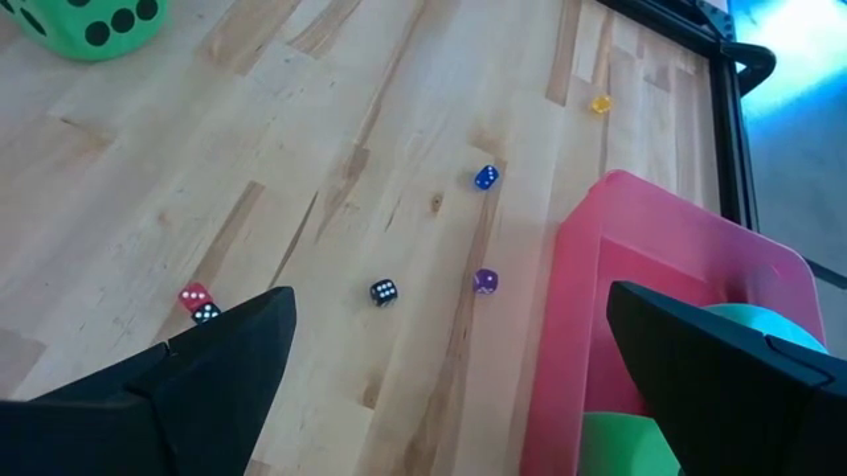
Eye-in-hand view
> The teal die at pixel x=93, y=31 doesn't move. Which way, right or left, does the pink tray at pixel x=637, y=237 need to travel in the image to reach it?
left
> what vertical direction in the picture gets the gripper closer to the teal die at pixel x=93, y=31, down or up?
up
> Given the purple die at pixel x=486, y=279, is the teal die at pixel x=93, y=31 left or right of it in the image?
left
> To head to the pink tray at pixel x=637, y=237, should the teal die at pixel x=93, y=31 move down or up in the image?
down
> In the image, to move the teal die at pixel x=93, y=31 to the purple die at pixel x=486, y=279, is the direction down or up?
down
> The pink tray at pixel x=637, y=237 doesn't move. Which way, right or left, does the black die at pixel x=384, y=290 need to travel in the image to reach it?
right
